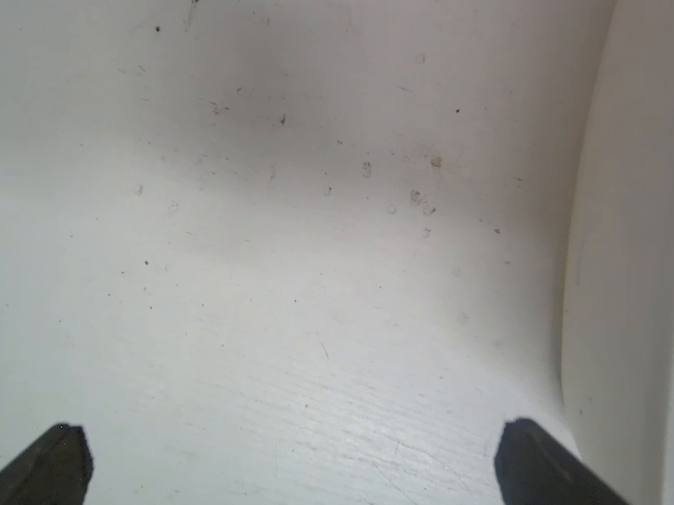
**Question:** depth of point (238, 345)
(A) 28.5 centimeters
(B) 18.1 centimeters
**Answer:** (B) 18.1 centimeters

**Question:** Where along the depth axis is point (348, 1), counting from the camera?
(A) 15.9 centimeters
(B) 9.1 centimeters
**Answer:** (A) 15.9 centimeters

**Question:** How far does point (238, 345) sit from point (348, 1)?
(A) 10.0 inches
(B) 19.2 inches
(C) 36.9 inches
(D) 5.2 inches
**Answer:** (D) 5.2 inches

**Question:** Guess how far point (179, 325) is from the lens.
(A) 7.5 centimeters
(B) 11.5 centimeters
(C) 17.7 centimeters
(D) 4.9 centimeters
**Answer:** (C) 17.7 centimeters

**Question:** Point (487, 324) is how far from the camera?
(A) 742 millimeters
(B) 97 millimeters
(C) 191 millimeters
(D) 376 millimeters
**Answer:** (C) 191 millimeters

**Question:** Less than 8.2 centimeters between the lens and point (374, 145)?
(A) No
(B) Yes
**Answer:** (A) No

